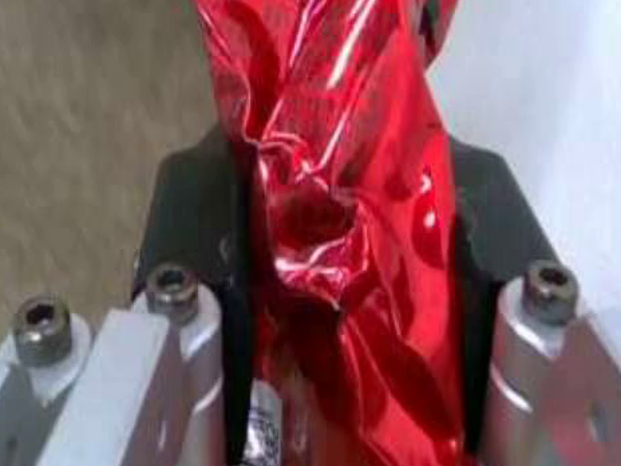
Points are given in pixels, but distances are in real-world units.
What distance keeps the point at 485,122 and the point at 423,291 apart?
0.136 metres

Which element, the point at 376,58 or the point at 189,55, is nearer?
the point at 376,58

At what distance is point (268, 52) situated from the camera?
9.1cm

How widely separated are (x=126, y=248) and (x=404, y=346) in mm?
283

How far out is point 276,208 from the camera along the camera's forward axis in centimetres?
9.2

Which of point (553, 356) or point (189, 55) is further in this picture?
point (189, 55)

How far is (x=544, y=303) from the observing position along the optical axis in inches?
3.43

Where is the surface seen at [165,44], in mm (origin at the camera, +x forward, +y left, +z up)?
(400, 91, 88)

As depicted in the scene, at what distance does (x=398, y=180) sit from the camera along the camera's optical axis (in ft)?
0.307

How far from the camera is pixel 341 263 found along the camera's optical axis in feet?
0.302

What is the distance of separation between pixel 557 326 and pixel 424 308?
1.7cm

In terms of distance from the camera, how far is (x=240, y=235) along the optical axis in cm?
9.5

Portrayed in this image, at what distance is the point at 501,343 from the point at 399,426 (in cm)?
1.7

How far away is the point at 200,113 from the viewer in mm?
389

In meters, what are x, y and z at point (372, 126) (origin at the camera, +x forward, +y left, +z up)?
(0.091, -0.009, 0.011)

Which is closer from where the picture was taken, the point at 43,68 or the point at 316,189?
the point at 316,189

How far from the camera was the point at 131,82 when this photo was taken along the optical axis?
1.269ft

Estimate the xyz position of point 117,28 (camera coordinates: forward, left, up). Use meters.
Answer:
(0.398, 0.122, 0.096)

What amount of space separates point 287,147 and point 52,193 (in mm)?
299

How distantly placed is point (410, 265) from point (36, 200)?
1.005 feet

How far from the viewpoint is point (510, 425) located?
0.302ft
